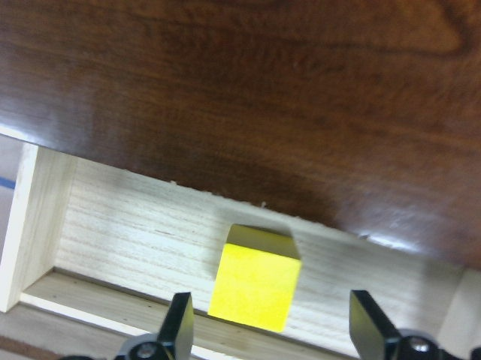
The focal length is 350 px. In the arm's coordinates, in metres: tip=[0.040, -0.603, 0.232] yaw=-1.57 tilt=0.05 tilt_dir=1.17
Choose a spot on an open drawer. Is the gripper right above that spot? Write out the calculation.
Open drawer: pixel (136, 232)
Going straight down, the gripper lands at: (266, 265)
Offset right in the image ~ -0.098 m
Offset up in the image ~ 0.009 m
Image right, in the arm's axes = (cos(yaw), sin(yaw)) = (cos(-1.57), sin(-1.57)) = (0.001, -1.000)
Image up, in the arm's axes = (-sin(yaw), cos(yaw)) = (1.000, 0.001)
Move = offset right * image right + offset up * image up = -0.098 * (0.001, -1.000) + 0.009 * (1.000, 0.001) = (0.009, 0.098) m
New position = tip + move = (0.040, -0.603) + (0.009, 0.098) = (0.049, -0.505) m
Length of the move = sqrt(0.009**2 + 0.098**2) = 0.098 m
Lined up (within 0.02 m)? 0.098 >= 0.02, so no
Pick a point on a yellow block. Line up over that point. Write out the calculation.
Yellow block: pixel (255, 289)
Going straight down, the gripper lands at: (266, 265)
Offset right in the image ~ -0.007 m
Offset up in the image ~ -0.015 m
Image right, in the arm's axes = (cos(yaw), sin(yaw)) = (cos(-1.57), sin(-1.57)) = (0.001, -1.000)
Image up, in the arm's axes = (-sin(yaw), cos(yaw)) = (1.000, 0.001)
Move = offset right * image right + offset up * image up = -0.007 * (0.001, -1.000) + (-0.015) * (1.000, 0.001) = (-0.015, 0.007) m
New position = tip + move = (0.040, -0.603) + (-0.015, 0.007) = (0.025, -0.596) m
Length of the move = sqrt((-0.015)**2 + 0.007**2) = 0.017 m
Lined up before moving (within 0.02 m)? 0.017 < 0.02, so yes
